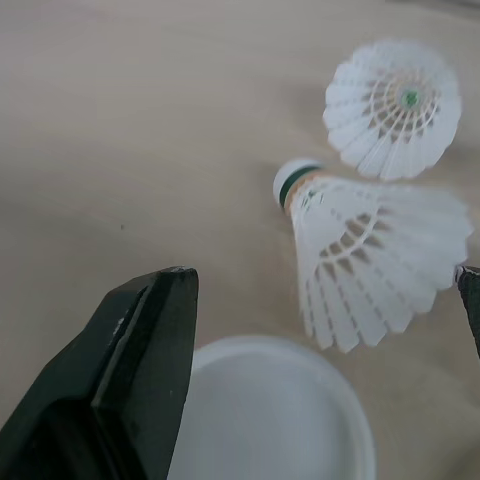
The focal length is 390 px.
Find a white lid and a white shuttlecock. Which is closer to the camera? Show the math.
White lid: at (272, 412), depth ≈ 11.9 cm
White shuttlecock: at (394, 107), depth ≈ 21.3 cm
Compare the depths: 11.9 < 21.3
Closer: white lid
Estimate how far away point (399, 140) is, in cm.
21.3
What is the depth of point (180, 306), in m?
0.085
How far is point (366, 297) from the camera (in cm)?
14.6
